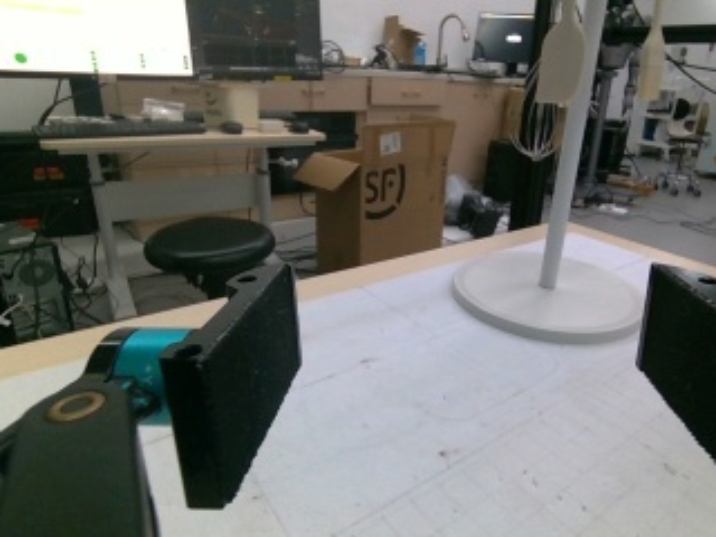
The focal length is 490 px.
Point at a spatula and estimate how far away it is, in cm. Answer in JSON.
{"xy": [562, 48], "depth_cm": 42.2}
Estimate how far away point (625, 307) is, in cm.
50.0
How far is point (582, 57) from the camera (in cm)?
41.8
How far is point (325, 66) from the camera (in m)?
2.71
